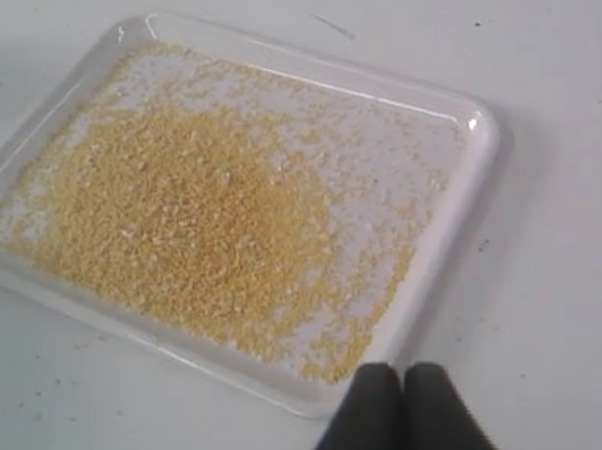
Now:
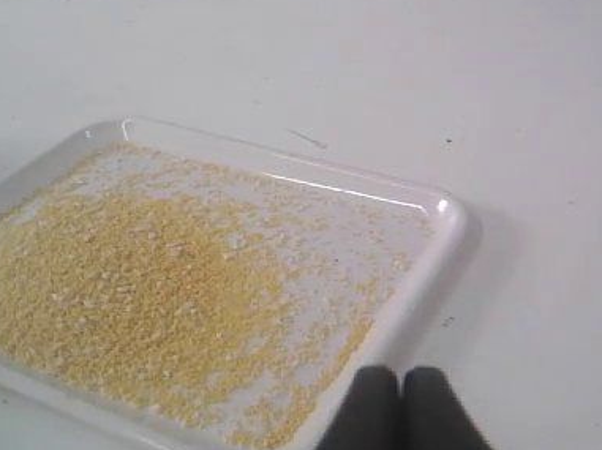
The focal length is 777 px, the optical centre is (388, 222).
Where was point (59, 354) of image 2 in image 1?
[140, 292]
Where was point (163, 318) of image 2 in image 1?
[226, 252]
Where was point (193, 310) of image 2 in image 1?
[251, 243]
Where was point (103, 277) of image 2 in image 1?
[164, 210]
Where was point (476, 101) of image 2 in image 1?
out of view
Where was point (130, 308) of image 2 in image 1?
[194, 243]
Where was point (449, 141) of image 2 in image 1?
[479, 27]
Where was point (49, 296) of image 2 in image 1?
[119, 232]
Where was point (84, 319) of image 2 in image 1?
[156, 256]
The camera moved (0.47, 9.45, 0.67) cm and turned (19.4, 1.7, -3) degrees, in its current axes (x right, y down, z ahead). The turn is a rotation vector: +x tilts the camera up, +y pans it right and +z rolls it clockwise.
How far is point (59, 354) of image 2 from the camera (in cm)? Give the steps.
In image 1: (140, 292)
Lens distortion: small
With the camera's turn undone = (140, 292) rotated by (-19.4, -1.7, 3) degrees = (79, 563)
Shift in y = 563 - 354 = 209 px
Pixels from centre = 563 - 222 = 341 px
Depth = (focal length × move down - pixels from centre × move ahead) / shift = (777 × 9.45 - 341 × 0.67) / 209 = (7342.65 - 228.47) / 209 = 7114.18 / 209 = 34.0 cm
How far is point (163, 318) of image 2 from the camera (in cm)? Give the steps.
In image 1: (226, 252)
Lens distortion: small
With the camera's turn undone = (226, 252) rotated by (-19.4, -1.7, 3) degrees = (180, 521)
Shift in y = 521 - 318 = 203 px
Pixels from centre = 521 - 222 = 299 px
Depth = (focal length × move down - pixels from centre × move ahead) / shift = (777 × 9.45 - 299 × 0.67) / 203 = (7342.65 - 200.33) / 203 = 7142.32 / 203 = 35.2 cm
